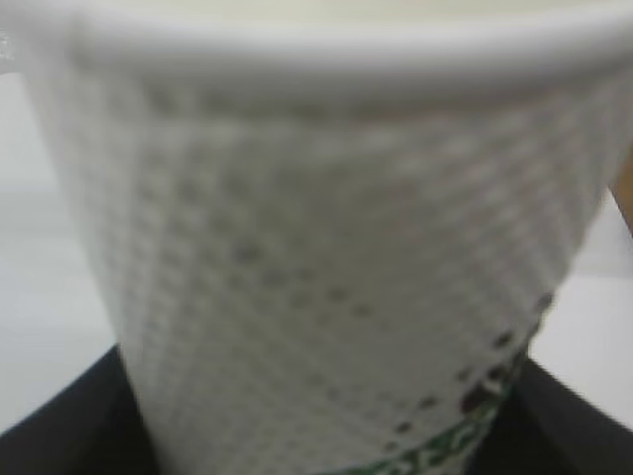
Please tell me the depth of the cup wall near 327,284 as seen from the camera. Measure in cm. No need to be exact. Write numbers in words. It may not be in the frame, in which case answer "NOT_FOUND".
Five centimetres.
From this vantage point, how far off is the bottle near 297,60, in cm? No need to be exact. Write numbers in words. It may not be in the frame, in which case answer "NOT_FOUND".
NOT_FOUND
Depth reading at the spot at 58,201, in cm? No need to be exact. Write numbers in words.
Forty-four centimetres.
